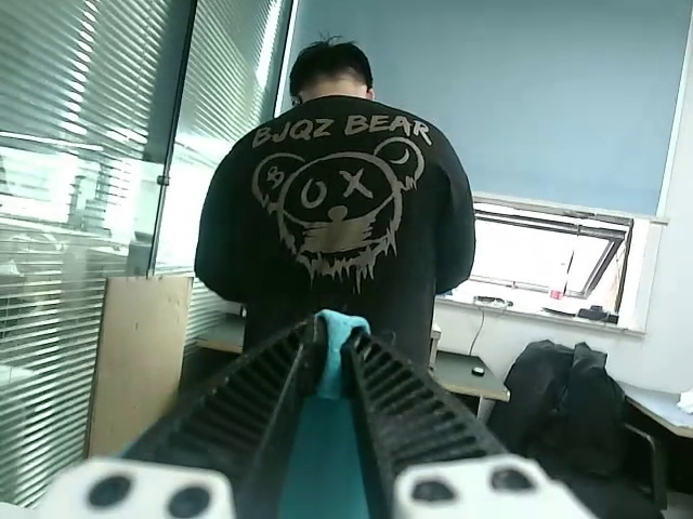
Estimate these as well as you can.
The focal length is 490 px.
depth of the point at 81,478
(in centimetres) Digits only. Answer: 7.2
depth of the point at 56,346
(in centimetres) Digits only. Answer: 111.4
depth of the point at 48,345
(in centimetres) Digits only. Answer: 108.7
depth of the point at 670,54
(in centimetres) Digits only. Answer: 233.2
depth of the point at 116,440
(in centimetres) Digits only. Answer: 136.9
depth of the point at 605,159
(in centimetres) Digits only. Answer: 238.4
